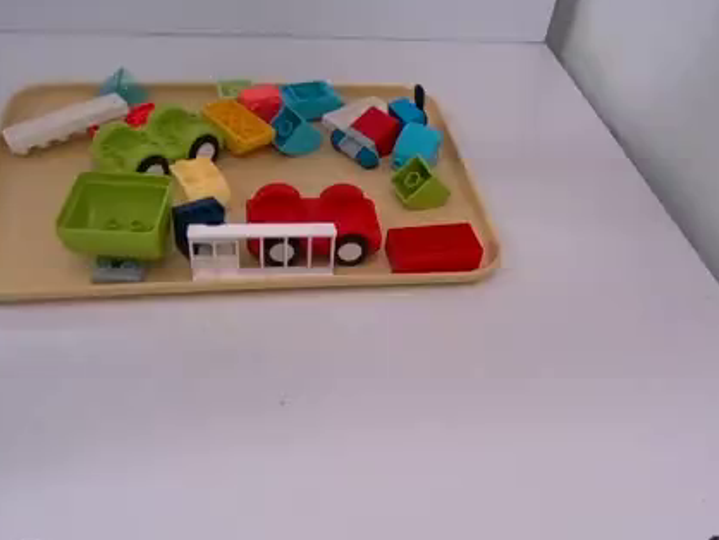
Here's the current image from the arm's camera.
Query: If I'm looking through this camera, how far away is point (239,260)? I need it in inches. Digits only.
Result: 18.2
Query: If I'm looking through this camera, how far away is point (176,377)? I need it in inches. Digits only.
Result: 16.1
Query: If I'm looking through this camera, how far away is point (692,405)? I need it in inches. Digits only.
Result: 16.9
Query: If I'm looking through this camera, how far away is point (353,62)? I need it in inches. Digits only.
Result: 28.9
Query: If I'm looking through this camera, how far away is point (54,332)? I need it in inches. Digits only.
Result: 16.8
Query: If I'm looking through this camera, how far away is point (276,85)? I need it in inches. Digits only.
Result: 24.4
